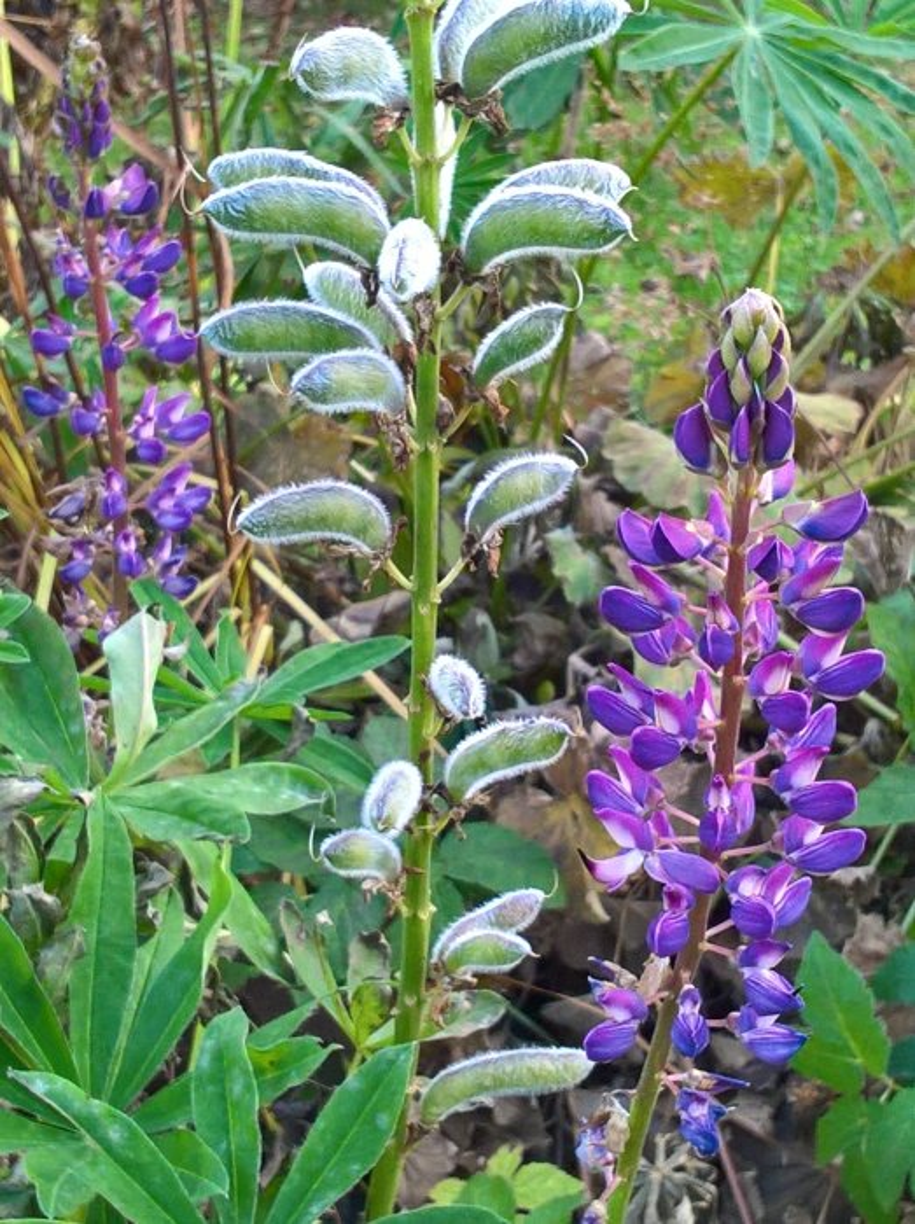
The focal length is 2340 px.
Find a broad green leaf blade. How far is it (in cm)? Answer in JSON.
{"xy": [102, 950], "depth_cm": 52.2}
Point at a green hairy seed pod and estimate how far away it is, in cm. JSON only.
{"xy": [301, 215], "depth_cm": 49.8}
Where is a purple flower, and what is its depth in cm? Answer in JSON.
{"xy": [616, 1023], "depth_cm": 52.2}
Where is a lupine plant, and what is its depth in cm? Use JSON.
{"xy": [107, 340], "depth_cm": 67.1}
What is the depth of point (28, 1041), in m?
0.504
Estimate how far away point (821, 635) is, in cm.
50.7
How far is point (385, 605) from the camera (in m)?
0.806
